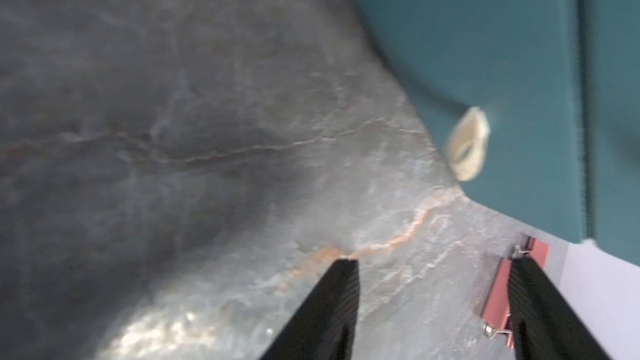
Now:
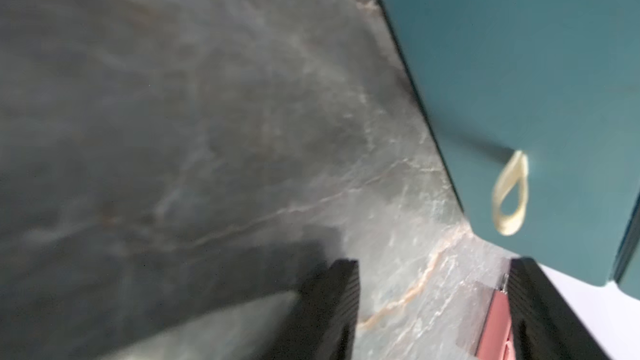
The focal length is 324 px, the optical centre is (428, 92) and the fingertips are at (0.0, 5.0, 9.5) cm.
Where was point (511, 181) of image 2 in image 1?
[468, 134]
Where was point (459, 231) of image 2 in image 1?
[451, 193]
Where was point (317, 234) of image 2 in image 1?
[292, 170]
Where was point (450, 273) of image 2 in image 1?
[443, 231]
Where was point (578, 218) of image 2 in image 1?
[539, 173]
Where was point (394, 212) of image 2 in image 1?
[371, 164]
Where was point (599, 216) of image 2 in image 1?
[555, 169]
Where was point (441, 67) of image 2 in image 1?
[395, 32]
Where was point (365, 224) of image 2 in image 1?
[341, 169]
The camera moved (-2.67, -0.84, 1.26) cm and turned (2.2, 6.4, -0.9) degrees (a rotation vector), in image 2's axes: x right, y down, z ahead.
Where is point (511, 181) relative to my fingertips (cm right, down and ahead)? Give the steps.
In image 1: (468, 134)
Lens distortion: small
Corrected for the turn = (468, 134) rotated by (-2.2, -6.4, 0.9) degrees = (431, 147)
Parallax in x = 431 − 511 = -80 px
Pixels from centre = 431 − 428 = 3 px
Depth = (focal length × move right − pixels from centre × move ahead) ÷ parallax = (324 × (-2.67) − 3 × 1.26) ÷ (-80) = (-865.08 − 3.78) ÷ (-80) = -868.86 ÷ (-80) = 10.9 cm
Right of the camera ≈ 2.8 cm
Down from the camera ≈ 2.8 cm
From the fingertips = (right, down, depth) − fingertips = (2.8, 2.8, 10.9) − (0.0, 5.0, 9.5) = (2.8, -2.2, 1.4) cm
Would the fingertips close on that exact spot? no
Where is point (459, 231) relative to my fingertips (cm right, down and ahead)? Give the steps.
In image 1: (451, 193)
Lens distortion: small
Corrected for the turn = (451, 193) rotated by (-2.2, -6.4, 0.9) degrees = (413, 207)
Parallax in x = 413 − 459 = -46 px
Pixels from centre = 413 − 428 = -15 px
Depth = (focal length × move right − pixels from centre × move ahead) ÷ parallax = (324 × (-2.67) − (-15) × 1.26) ÷ (-46) = (-865.08 − (-18.9)) ÷ (-46) = -846.18 ÷ (-46) = 18.4 cm
Right of the camera ≈ 1.8 cm
Down from the camera ≈ 7.4 cm
From the fingertips = (right, down, depth) − fingertips = (1.8, 7.4, 18.4) − (0.0, 5.0, 9.5) = (1.8, 2.4, 8.9) cm
Would the fingertips close on that exact spot? no
